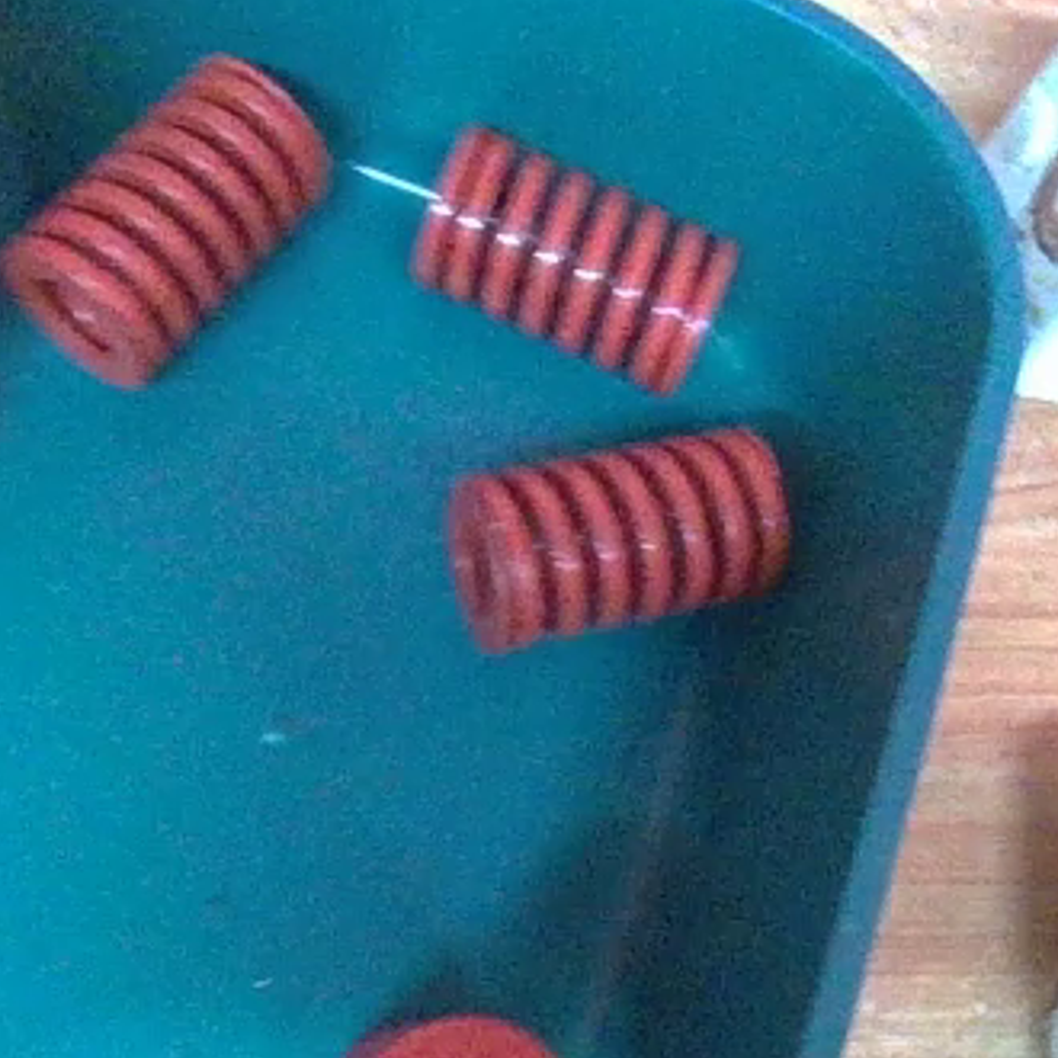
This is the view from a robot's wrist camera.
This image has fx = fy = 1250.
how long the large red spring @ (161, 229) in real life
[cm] Around 6 cm
